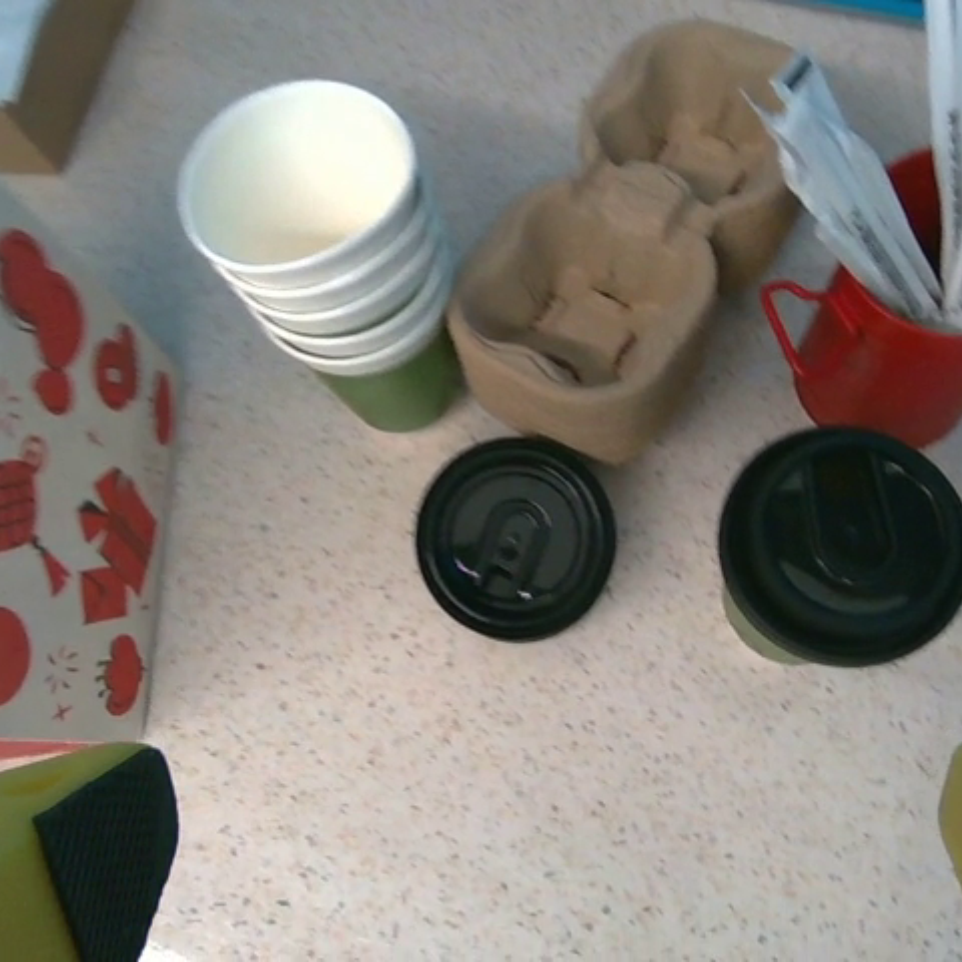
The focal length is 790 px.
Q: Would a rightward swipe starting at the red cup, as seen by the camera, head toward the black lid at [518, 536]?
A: no
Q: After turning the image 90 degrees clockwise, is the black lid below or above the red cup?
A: above
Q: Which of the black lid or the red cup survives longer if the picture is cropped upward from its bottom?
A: the red cup
